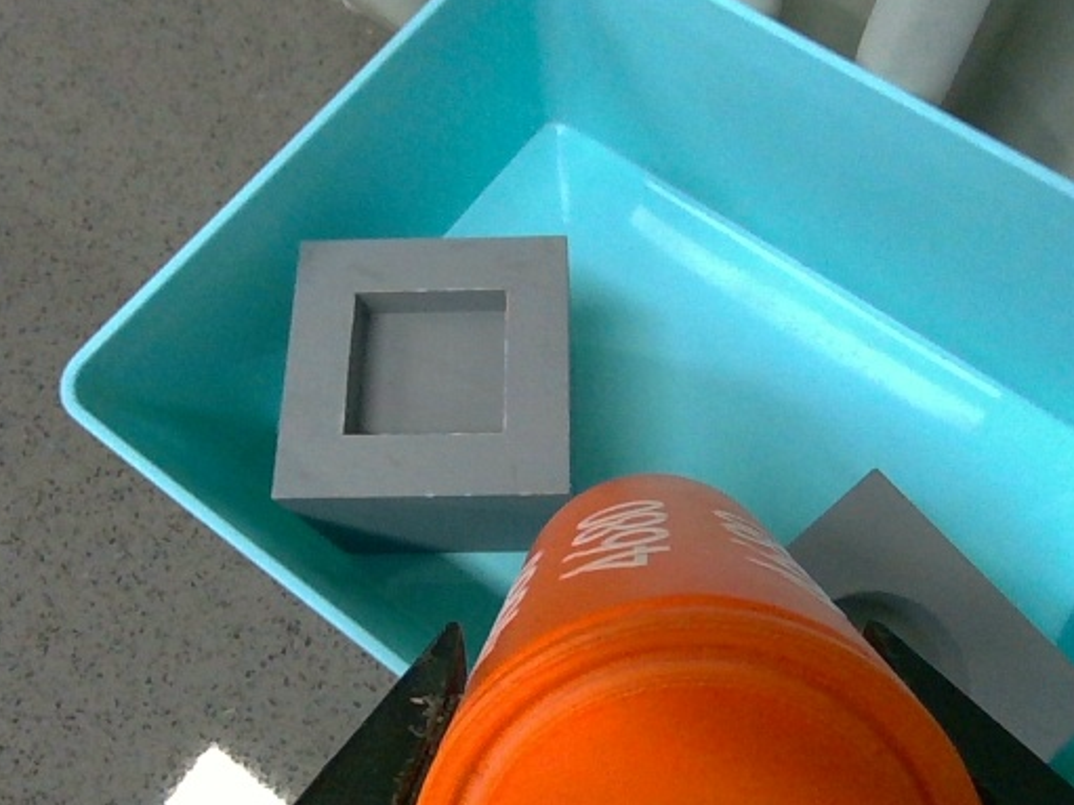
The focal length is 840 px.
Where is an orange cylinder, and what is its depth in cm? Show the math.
Pixel: (696, 768)
Endpoints: (457, 715), (930, 715)
Size in pixels = 930 - 457 = 473 px
Real size ≈ 3.7 cm
Depth = focal length × real size / size in pixels = 840 × 3.7 / 473 = 6.6 cm
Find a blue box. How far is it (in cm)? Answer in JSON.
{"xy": [217, 473], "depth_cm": 26.9}
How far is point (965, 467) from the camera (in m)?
0.33
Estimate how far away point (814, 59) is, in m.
0.27
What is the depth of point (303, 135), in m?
0.27
